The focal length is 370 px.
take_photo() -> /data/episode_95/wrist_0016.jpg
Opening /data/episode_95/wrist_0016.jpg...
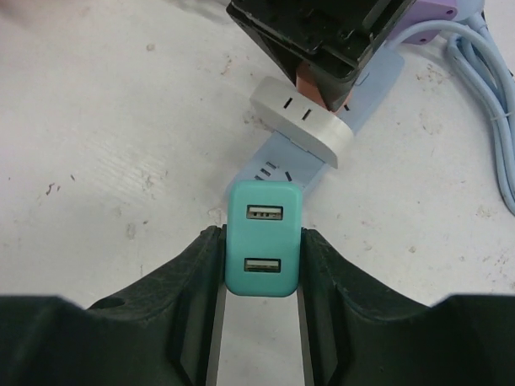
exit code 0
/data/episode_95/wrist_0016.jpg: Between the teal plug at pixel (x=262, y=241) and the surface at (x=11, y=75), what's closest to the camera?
teal plug at pixel (x=262, y=241)
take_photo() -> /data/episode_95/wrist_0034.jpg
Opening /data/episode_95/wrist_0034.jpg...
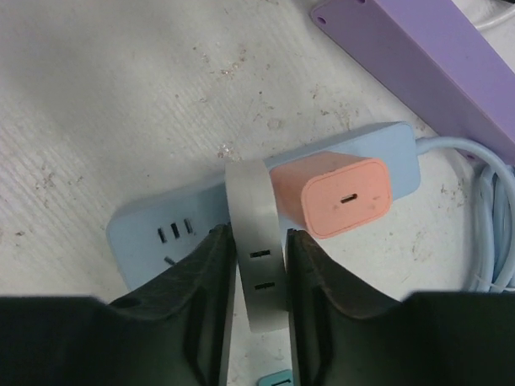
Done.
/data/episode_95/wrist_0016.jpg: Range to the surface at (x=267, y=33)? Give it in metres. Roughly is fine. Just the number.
0.17
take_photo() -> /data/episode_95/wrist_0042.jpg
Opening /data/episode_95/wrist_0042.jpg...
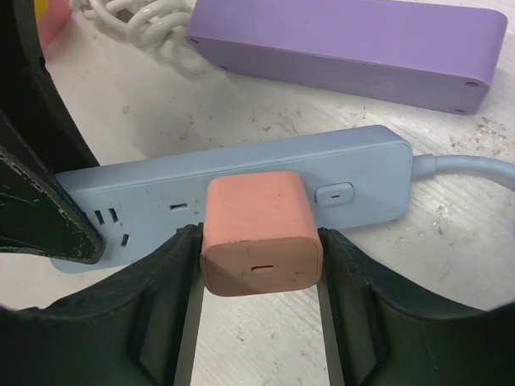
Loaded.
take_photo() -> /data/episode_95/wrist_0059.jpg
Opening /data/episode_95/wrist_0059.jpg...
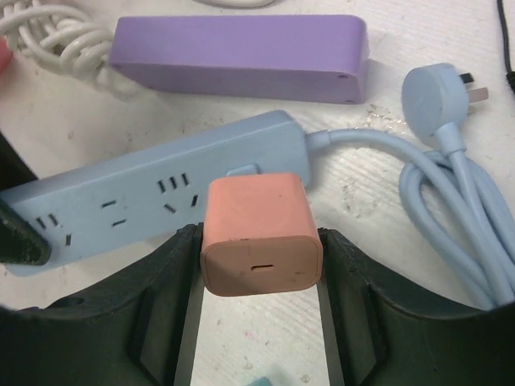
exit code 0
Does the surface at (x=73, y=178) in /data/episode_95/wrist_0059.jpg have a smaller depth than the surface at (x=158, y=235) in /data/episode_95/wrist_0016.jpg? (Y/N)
Y
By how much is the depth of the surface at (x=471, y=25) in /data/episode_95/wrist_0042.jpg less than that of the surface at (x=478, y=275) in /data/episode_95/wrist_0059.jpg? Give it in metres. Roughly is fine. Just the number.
0.03
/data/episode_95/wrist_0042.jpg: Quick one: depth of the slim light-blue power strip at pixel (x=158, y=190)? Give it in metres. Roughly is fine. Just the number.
0.16
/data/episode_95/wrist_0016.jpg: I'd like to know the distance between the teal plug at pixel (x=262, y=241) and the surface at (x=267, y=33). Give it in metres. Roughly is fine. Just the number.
0.10
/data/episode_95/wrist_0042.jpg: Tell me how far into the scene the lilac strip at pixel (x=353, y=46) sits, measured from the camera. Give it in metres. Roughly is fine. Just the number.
0.17
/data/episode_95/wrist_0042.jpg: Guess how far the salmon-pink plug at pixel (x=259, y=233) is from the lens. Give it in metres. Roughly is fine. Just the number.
0.12
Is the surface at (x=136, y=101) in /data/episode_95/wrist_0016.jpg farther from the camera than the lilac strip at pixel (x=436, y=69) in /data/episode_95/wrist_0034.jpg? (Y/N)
Y
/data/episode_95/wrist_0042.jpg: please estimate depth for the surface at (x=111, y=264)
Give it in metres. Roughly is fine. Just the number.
0.18
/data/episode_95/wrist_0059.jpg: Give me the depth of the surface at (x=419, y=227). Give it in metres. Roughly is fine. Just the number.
0.20
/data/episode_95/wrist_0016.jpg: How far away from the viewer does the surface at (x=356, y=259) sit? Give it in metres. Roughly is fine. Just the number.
0.28
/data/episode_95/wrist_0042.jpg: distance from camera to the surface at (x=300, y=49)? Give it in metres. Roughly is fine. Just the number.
0.18
